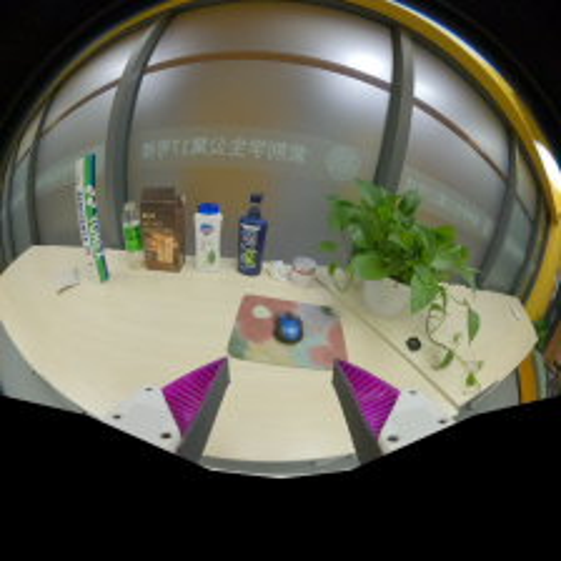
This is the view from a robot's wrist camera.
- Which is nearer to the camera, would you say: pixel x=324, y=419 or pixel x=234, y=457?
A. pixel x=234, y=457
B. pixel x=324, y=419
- A
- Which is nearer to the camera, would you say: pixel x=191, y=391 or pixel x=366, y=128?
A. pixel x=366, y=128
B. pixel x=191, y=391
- B
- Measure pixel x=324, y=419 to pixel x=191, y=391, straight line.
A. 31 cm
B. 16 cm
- A
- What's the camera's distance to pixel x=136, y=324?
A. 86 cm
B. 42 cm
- B
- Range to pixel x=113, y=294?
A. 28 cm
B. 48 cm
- B
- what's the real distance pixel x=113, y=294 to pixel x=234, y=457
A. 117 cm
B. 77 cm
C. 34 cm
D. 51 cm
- D
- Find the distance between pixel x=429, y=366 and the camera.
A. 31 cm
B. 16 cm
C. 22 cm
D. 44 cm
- D
